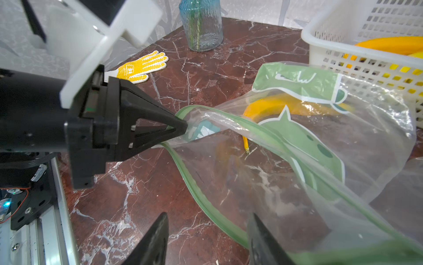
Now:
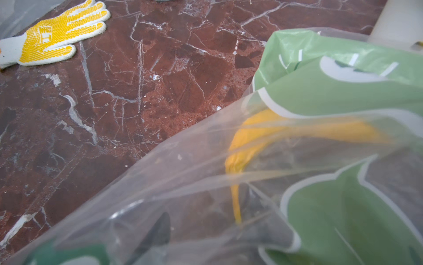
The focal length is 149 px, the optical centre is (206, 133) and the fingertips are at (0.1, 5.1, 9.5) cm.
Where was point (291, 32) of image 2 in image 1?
[270, 63]
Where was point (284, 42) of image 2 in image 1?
[268, 68]
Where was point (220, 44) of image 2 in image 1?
[235, 73]
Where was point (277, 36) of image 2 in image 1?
[264, 66]
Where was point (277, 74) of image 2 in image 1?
[264, 83]
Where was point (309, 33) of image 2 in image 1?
[279, 63]
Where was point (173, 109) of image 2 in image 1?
[208, 104]
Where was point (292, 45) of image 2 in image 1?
[272, 70]
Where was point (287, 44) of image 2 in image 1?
[269, 69]
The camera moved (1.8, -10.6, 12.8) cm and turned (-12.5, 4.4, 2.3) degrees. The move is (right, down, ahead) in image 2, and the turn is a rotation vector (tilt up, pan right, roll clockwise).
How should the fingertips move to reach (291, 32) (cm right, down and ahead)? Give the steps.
Match in image 1: (270, 63)
Lens distortion: small
With the camera's turn undone = (270, 63) rotated by (12.5, -4.4, -2.3) degrees = (261, 18)
Disparity in x = 261 - 291 = -30 px
Pixels from centre = 261 - 206 = 55 px
Depth = (focal length × move right - pixels from centre × move ahead) / disparity = (149 × 1.8 - 55 × 12.8) / (-30) = (268.2 - 704) / (-30) = -435.8 / (-30) = 14.5 cm
Right of the camera ≈ 8.3 cm
Down from the camera ≈ -9.2 cm
Offset = (right, down, depth) - fingertips = (8.3, -9.2, 14.5) - (0.1, 5.1, 9.5) = (8.2, -14.3, 5.0) cm
Would the fingertips close on that exact spot? no
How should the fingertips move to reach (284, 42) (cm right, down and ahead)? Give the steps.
Match in image 1: (268, 68)
Lens distortion: small, but non-square pixels can throw off triangulation
Depth ≈ 14.4 cm
Right of the camera ≈ 7.6 cm
Down from the camera ≈ -8.2 cm
Offset = (right, down, depth) - fingertips = (7.6, -8.2, 14.4) - (0.1, 5.1, 9.5) = (7.5, -13.3, 4.9) cm
Would the fingertips close on that exact spot? no
